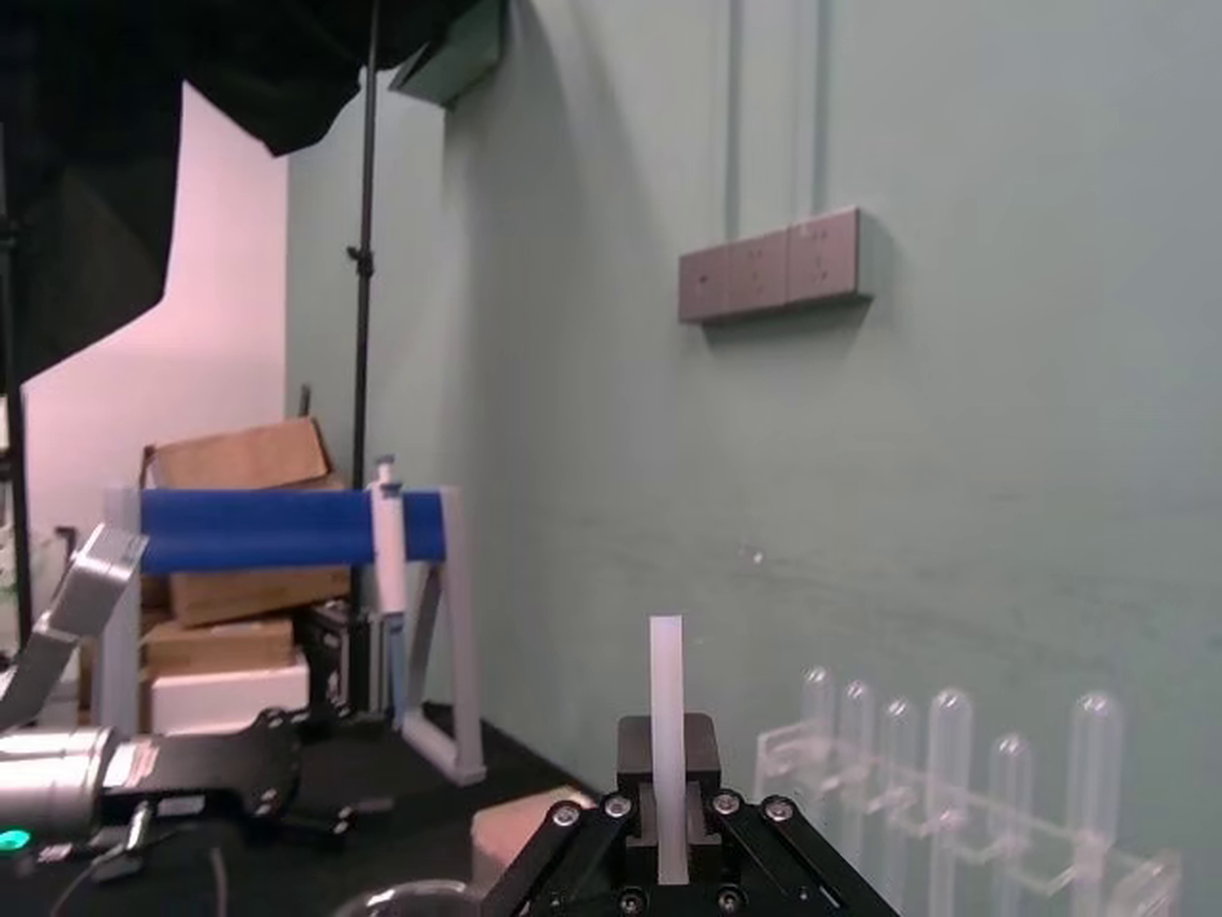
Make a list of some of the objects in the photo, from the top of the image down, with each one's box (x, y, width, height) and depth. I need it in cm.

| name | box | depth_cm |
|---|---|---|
| wall power socket | [678, 208, 195, 115] | 80.4 |
| brown cardboard box | [145, 418, 204, 209] | 179.2 |
| small cardboard box | [151, 418, 181, 71] | 179.5 |
| brown cardboard box | [143, 619, 151, 59] | 166.0 |
| white box | [149, 653, 160, 83] | 163.2 |
| clear test tube rack | [754, 669, 428, 248] | 29.7 |

